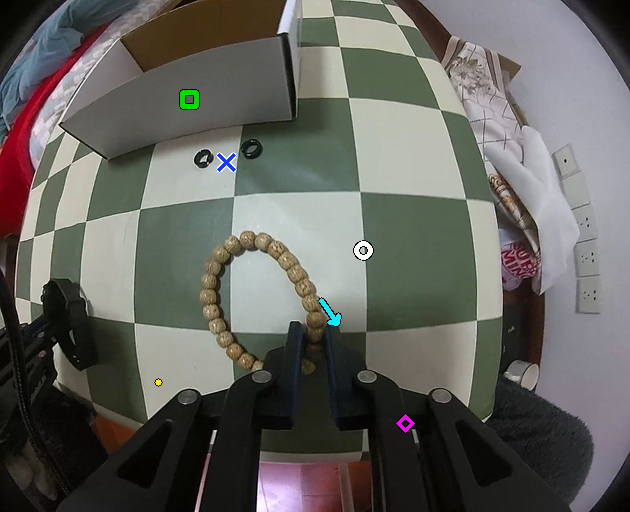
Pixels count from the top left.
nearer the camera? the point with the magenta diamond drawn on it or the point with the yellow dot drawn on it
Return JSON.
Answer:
{"result": "point with the magenta diamond drawn on it"}
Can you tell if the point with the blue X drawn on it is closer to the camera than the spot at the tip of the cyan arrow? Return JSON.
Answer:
{"result": false}
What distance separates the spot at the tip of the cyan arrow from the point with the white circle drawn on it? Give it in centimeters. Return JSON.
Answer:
{"result_cm": 4.4}
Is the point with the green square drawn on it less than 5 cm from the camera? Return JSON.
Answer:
{"result": false}
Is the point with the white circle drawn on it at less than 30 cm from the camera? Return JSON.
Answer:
{"result": true}
